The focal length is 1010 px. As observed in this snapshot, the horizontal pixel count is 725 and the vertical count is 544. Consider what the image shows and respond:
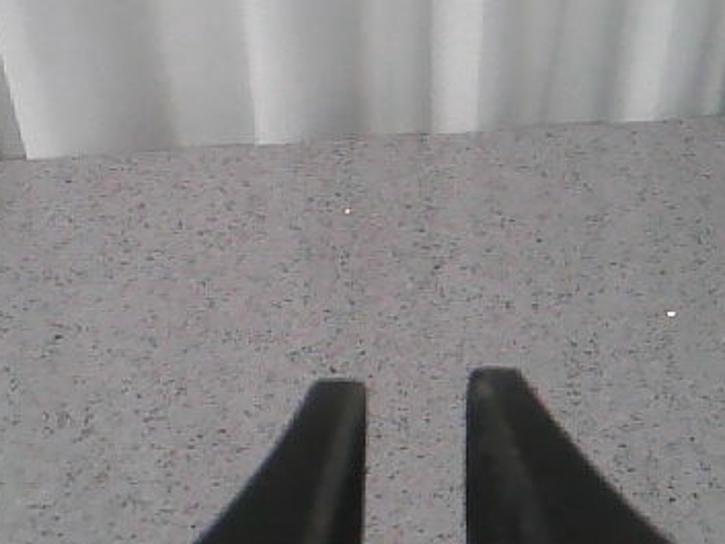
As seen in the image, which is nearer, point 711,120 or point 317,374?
point 317,374

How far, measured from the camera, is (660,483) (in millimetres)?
458

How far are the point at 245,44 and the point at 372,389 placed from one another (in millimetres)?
250

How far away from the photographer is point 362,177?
0.640 m

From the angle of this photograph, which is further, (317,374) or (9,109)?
(9,109)

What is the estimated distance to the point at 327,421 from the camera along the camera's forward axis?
105 mm

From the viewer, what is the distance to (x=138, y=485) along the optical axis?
0.473 m

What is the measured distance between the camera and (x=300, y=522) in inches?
3.41

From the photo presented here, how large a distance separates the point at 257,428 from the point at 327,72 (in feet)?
0.902

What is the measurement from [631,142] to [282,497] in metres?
0.602

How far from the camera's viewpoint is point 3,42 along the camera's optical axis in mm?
614

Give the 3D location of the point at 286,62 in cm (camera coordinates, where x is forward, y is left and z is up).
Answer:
(64.2, 4.9, 13.4)

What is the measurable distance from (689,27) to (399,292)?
0.903 feet

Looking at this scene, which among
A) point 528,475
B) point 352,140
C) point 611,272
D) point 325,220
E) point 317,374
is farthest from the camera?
point 352,140

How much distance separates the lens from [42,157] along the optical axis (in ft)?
2.195

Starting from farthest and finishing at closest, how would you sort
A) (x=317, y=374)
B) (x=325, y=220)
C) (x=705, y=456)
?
(x=325, y=220), (x=317, y=374), (x=705, y=456)

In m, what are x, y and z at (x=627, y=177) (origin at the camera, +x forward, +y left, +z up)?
(0.627, -0.166, 0.059)

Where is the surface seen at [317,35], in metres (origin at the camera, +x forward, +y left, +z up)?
(0.649, 0.029, 0.153)

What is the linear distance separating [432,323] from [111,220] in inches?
8.30

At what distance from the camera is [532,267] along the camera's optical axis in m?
0.567

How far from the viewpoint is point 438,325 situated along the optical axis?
21.11 inches

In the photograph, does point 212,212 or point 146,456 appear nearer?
point 146,456

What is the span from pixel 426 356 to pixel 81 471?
0.172 metres
